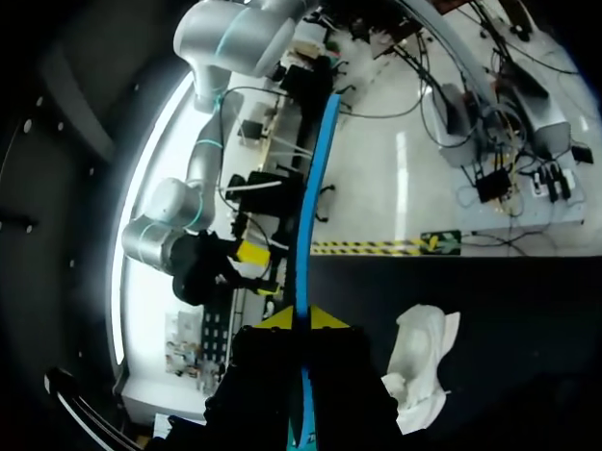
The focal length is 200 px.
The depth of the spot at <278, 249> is 293.3 cm.
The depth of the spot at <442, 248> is 97.0 cm.
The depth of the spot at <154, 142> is 227.7 cm.
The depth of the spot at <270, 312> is 230.4 cm.
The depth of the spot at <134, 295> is 221.7 cm.
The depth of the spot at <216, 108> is 58.5 cm.
